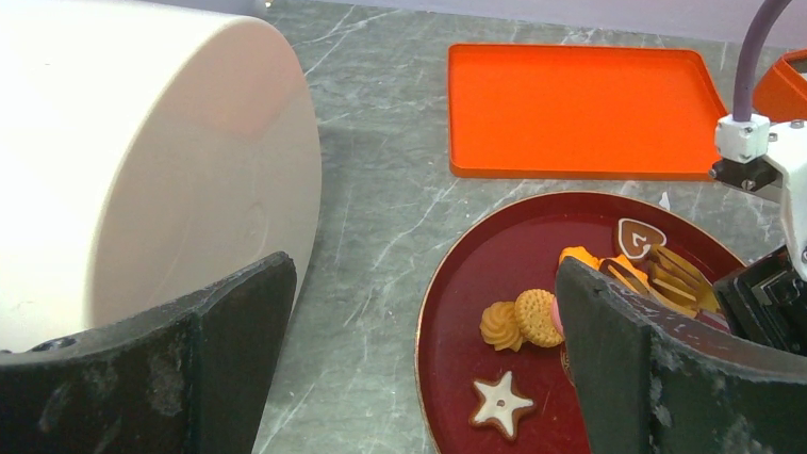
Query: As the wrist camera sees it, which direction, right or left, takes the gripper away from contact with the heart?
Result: left
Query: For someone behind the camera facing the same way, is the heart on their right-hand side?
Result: yes
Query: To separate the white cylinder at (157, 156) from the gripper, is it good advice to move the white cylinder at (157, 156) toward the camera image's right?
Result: no
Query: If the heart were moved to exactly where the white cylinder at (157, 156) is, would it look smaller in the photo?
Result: no
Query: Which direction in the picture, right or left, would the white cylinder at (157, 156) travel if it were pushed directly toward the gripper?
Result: right
